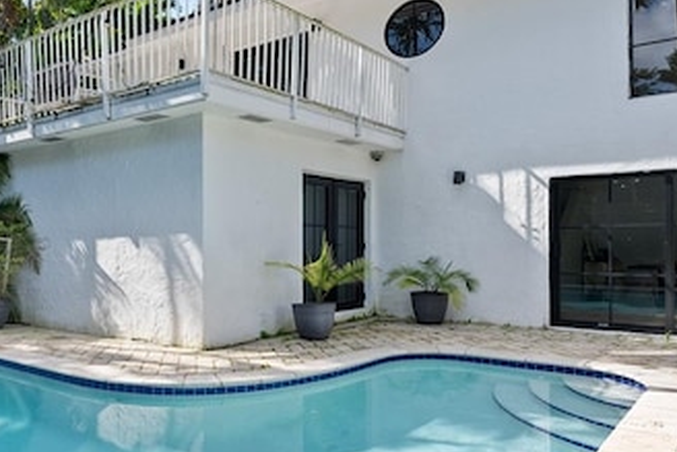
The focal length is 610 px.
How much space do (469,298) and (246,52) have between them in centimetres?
523

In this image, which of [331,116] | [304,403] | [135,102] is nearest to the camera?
[304,403]

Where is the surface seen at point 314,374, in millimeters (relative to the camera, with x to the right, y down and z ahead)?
(-294, 1610, 6627)

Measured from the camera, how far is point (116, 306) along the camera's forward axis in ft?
27.9

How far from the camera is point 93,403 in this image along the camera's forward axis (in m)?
5.83

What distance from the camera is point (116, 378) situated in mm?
6078

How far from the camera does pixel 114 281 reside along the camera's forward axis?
28.0 feet

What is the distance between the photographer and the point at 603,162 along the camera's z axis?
30.2 ft

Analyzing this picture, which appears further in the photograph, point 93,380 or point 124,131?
point 124,131

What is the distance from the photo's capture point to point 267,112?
25.6 feet

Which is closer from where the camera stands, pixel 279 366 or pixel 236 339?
pixel 279 366

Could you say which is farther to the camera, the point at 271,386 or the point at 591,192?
the point at 591,192

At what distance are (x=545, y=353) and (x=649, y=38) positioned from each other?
15.2ft

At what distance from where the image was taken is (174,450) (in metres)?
4.69

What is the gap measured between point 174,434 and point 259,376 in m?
1.40

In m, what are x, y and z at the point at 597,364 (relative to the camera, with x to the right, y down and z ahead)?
(2.70, 1.49, 6.98)

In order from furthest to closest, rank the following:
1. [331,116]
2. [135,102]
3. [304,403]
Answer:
1. [331,116]
2. [135,102]
3. [304,403]

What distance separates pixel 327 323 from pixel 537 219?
11.8 ft

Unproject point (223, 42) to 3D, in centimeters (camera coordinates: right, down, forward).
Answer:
(-162, -252, 834)

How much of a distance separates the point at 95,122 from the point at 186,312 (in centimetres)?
281

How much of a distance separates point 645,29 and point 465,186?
316cm

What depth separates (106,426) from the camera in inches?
205

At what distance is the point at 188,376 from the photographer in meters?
6.22
